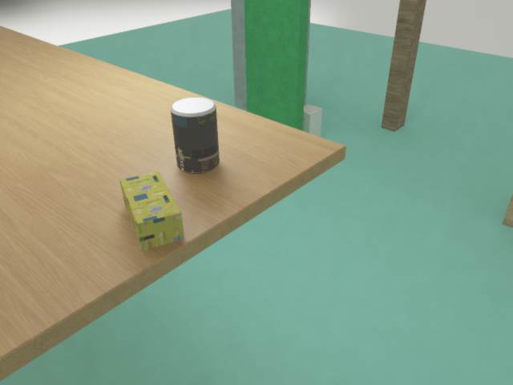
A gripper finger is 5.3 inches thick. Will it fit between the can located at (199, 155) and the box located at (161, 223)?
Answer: no
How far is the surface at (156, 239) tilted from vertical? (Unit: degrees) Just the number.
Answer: 0
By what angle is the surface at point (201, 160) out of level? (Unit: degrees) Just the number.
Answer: 90
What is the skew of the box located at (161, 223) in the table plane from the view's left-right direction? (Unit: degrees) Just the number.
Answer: 66
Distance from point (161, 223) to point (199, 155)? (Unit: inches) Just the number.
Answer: 7.4
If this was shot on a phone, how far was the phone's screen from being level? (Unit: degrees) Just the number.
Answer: 58
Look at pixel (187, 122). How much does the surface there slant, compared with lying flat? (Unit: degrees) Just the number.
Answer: 90
